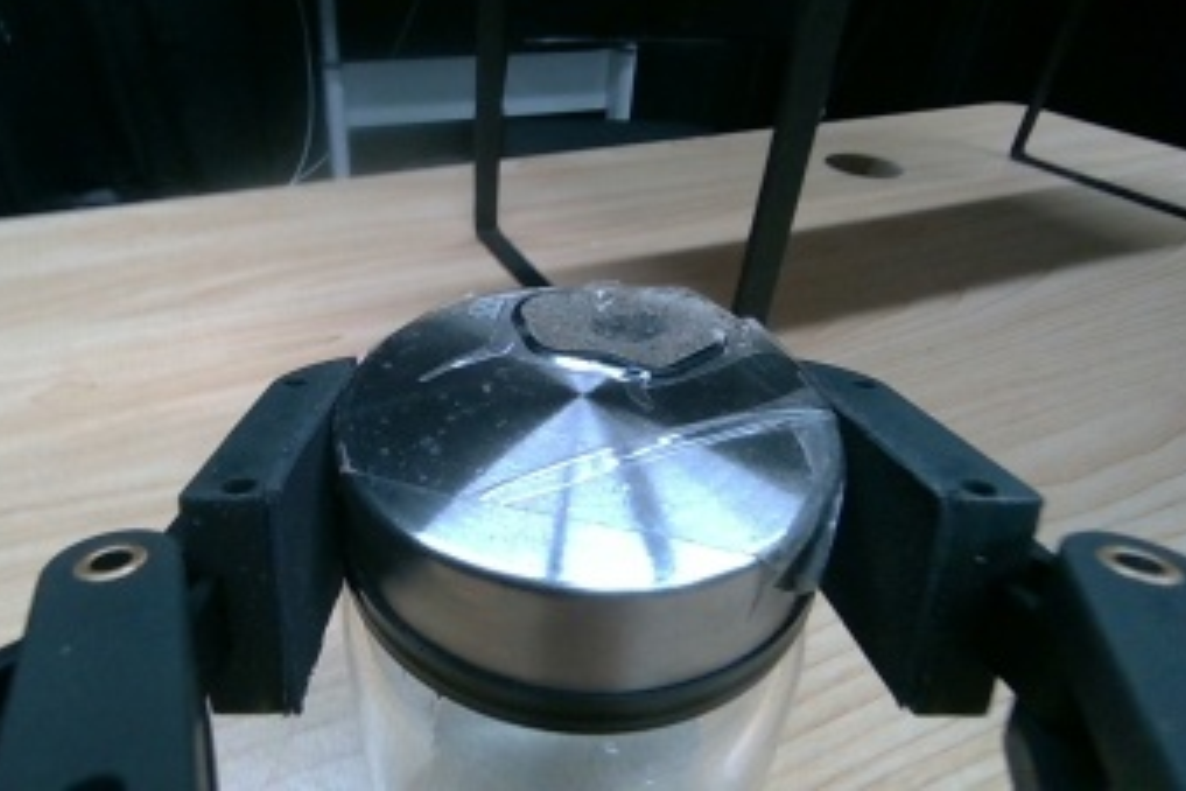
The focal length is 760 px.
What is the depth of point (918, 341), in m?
0.354
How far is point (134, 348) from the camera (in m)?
0.325
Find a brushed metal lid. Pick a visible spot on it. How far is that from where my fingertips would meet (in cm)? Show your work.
Where the fingertips would meet: pixel (557, 422), depth ≈ 11.4 cm
Brushed metal lid: pixel (589, 432), depth ≈ 7.6 cm
Forward = object depth − fingertip depth = 7.6 − 11.4 = -3.8 cm
Right of the fingertips ≈ 0.0 cm
Down from the fingertips ≈ -0.1 cm
Straight-line distance = √(forward² + right² + down²) = √((-3.8)² + 0.0² + (-0.1)²) = 3.8 cm
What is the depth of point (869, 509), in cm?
8.0
